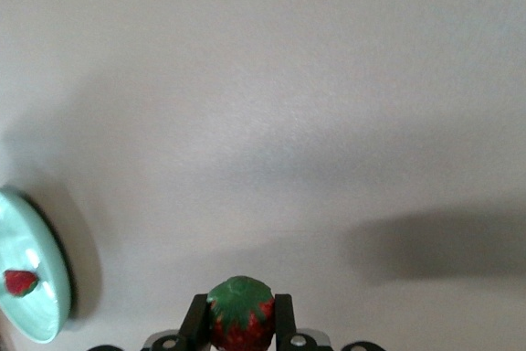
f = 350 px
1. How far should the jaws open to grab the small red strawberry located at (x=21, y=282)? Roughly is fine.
0.03m
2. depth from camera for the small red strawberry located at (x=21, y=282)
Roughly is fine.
0.41m
